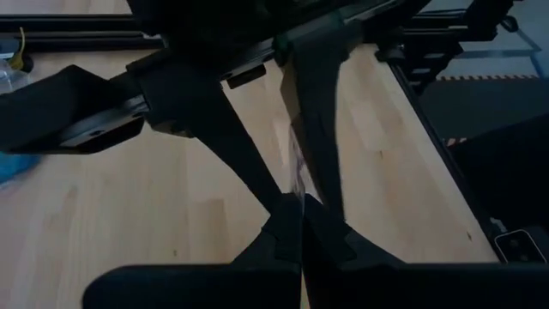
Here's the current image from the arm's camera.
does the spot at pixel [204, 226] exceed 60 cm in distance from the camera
No
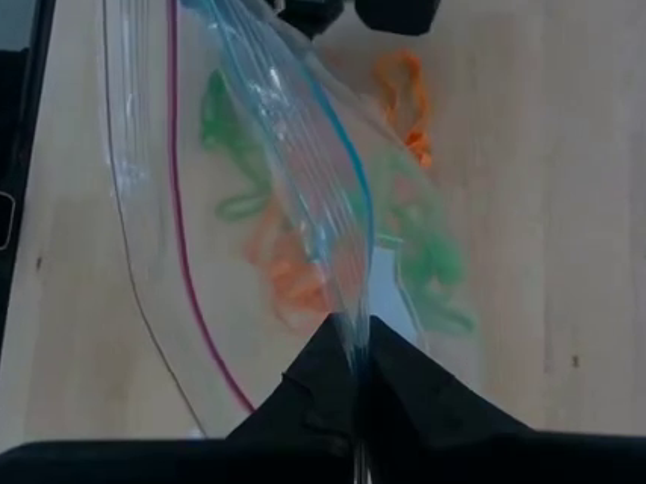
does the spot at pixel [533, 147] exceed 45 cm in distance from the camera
No
